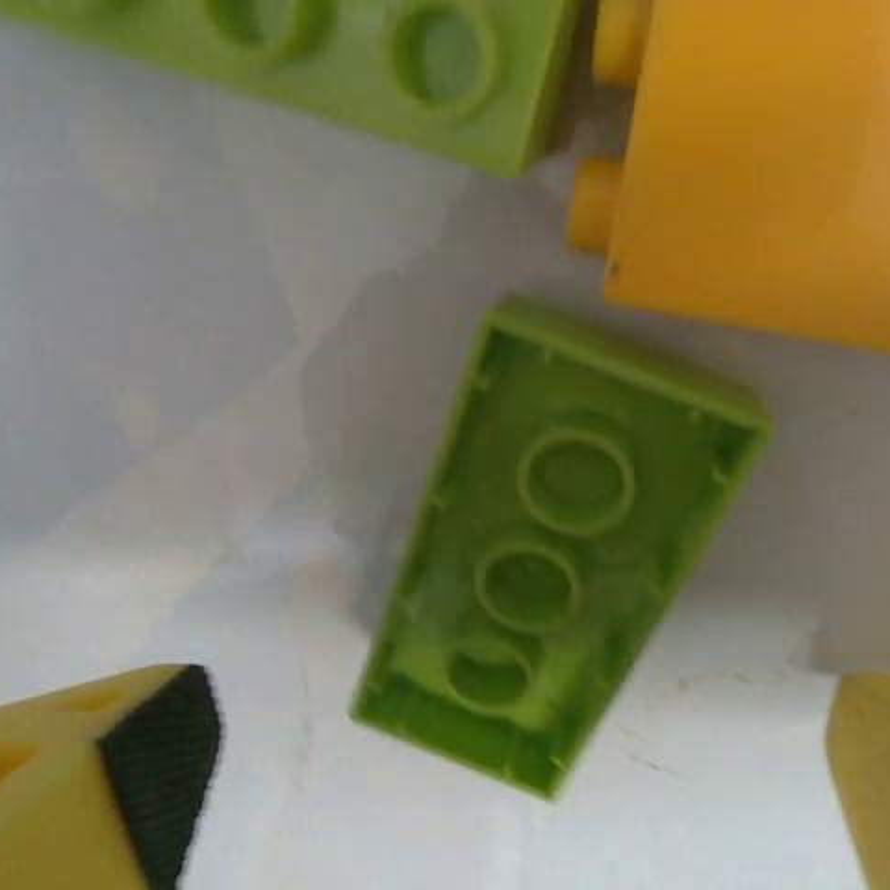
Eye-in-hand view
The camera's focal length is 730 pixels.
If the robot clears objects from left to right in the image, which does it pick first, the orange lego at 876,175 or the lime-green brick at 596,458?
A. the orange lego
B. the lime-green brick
B
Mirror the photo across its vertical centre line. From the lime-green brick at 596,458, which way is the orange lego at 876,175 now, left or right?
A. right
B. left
B
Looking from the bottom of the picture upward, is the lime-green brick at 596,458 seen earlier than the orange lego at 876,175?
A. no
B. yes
B
